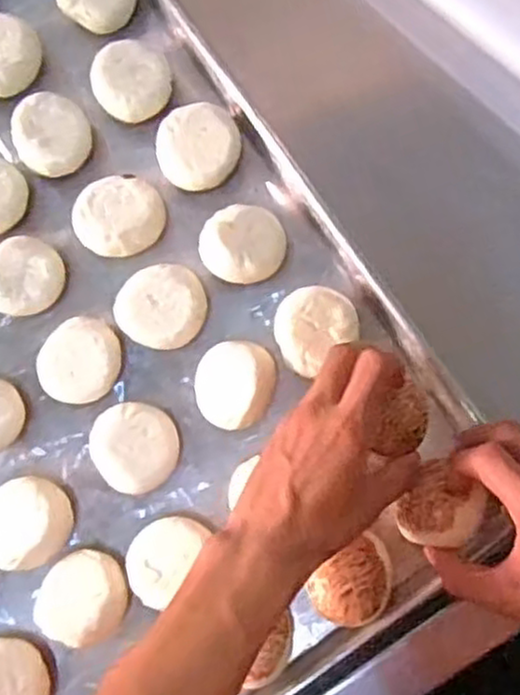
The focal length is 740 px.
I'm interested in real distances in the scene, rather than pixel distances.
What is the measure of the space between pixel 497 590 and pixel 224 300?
25.7cm

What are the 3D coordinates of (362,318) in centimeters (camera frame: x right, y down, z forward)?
(7.1, -2.0, 51.3)

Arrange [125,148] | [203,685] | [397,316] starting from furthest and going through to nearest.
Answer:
[125,148], [397,316], [203,685]

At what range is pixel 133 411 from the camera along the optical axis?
48.9 centimetres

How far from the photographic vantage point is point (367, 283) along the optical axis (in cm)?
50.4

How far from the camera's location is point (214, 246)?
19.53 inches

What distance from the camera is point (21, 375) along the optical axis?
0.521 m

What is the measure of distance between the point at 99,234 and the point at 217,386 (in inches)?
5.13

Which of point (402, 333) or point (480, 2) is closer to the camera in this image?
point (402, 333)

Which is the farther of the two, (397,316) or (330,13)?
(330,13)

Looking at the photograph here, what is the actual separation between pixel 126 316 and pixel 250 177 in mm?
136

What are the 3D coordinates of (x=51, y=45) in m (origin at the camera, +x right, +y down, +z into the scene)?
(-0.158, -0.230, 0.566)

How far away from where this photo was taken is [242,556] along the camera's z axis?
0.380 metres

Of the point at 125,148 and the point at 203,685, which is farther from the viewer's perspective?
the point at 125,148

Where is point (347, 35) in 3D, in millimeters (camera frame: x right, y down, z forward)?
(66, -235, 552)

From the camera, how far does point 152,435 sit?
0.487 meters

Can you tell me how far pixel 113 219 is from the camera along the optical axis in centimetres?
50.2

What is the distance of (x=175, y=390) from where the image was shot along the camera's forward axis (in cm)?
51.3

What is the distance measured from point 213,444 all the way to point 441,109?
0.291m

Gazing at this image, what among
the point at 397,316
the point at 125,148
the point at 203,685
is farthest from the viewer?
the point at 125,148

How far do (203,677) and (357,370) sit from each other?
174mm

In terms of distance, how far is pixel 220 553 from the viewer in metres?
0.386

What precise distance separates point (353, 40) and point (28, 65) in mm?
240
